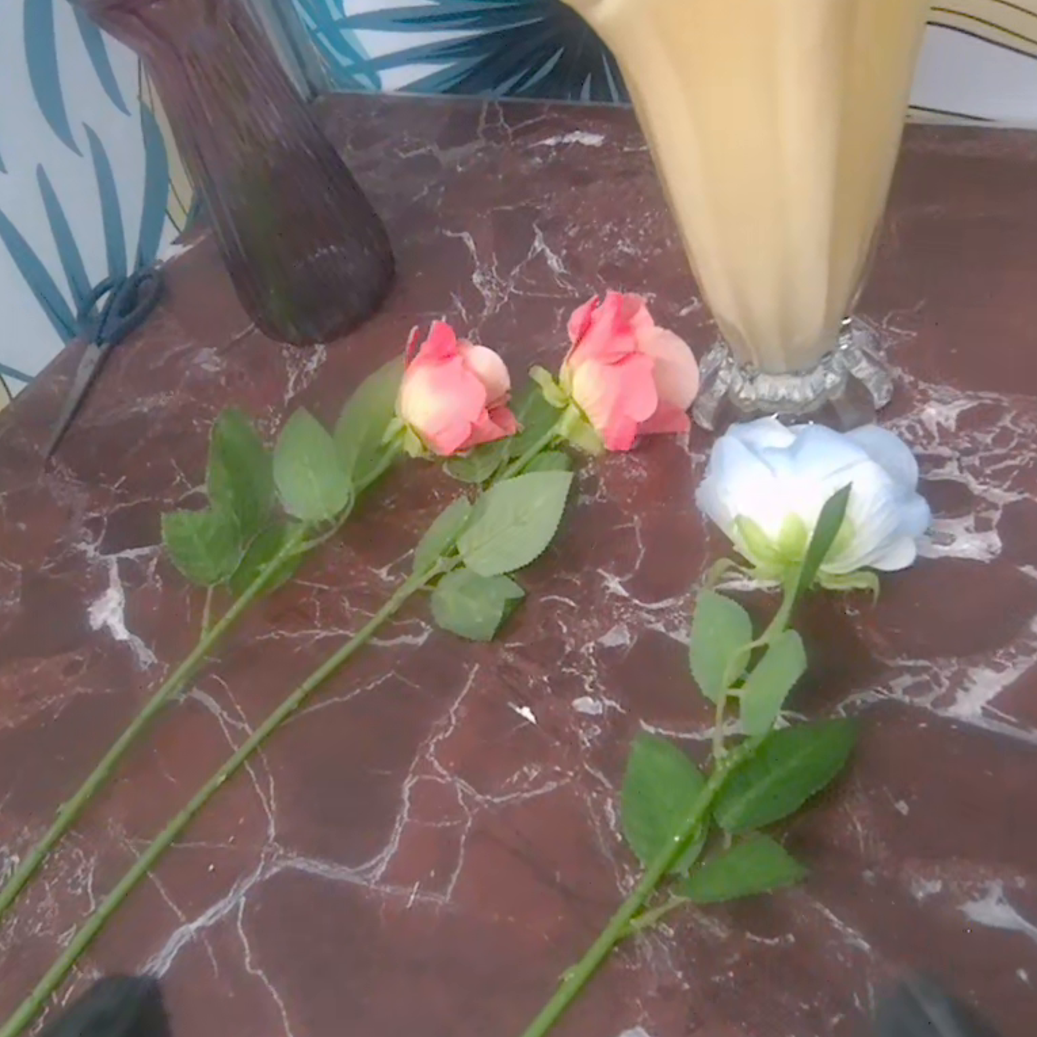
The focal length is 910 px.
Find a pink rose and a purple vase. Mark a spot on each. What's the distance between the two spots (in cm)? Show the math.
Pink rose: pixel (626, 365), depth: about 42.9 cm
Purple vase: pixel (301, 241), depth: about 54.4 cm
Difference across the image: about 19.7 cm
Depth difference = 54.4 - 42.9 = 11.5 cm
Straight-line distance = sqrt(difference across the image^2 + depth difference^2) = sqrt(19.7^2 + 11.5^2) = 22.8 cm
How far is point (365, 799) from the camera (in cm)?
38.3
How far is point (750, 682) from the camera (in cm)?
32.8
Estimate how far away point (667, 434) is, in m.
0.456
